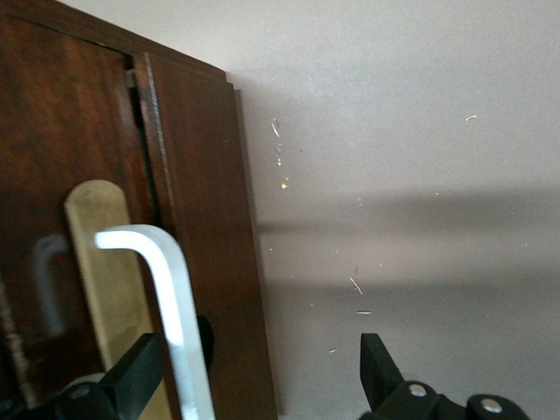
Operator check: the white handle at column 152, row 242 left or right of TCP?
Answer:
left
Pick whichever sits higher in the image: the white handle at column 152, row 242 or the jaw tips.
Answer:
the white handle at column 152, row 242
